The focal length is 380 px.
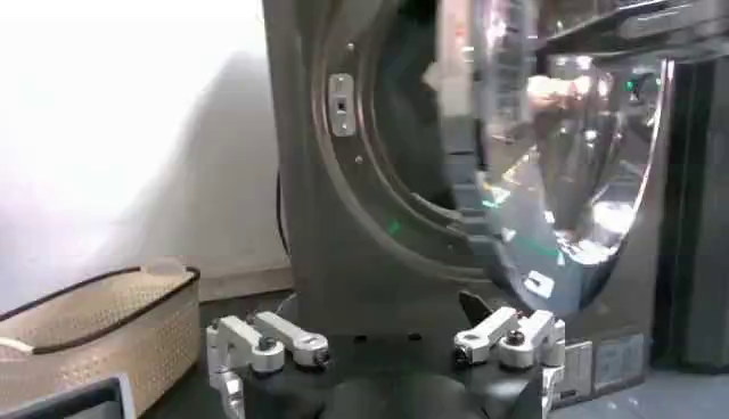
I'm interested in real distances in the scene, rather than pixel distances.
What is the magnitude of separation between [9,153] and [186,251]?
0.60 m

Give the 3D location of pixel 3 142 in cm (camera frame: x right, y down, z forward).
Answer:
(-113.0, -22.3, 117.0)

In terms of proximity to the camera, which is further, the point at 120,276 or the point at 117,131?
the point at 117,131

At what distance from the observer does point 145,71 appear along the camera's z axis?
1.24m

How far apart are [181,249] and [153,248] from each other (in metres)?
0.09

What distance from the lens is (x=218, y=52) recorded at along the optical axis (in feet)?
4.25

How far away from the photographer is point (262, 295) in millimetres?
1389

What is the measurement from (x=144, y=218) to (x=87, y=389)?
96.9 cm

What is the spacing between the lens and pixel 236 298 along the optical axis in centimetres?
136.2

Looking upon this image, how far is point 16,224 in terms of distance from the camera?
3.968 feet

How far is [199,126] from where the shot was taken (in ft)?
4.30

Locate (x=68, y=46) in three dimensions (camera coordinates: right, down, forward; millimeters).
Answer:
(-934, -530, 1176)

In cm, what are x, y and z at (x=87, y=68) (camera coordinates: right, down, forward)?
(-89.4, -46.8, 119.8)

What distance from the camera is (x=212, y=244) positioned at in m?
1.37

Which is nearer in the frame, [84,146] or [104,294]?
[104,294]

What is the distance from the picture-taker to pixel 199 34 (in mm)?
1272

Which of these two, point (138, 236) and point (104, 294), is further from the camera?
point (138, 236)

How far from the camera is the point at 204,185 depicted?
1337 millimetres

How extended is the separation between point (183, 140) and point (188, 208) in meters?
0.24

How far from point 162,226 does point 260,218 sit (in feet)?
1.10

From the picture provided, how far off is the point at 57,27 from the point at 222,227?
788mm
